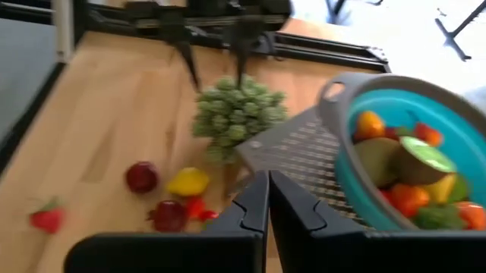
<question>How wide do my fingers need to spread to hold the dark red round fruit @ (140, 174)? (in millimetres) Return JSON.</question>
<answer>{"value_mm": 41}</answer>
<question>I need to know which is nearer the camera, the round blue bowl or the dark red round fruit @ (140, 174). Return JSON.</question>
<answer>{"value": "round blue bowl"}</answer>
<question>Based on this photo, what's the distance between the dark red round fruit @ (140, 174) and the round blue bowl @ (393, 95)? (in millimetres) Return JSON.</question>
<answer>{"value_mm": 341}</answer>
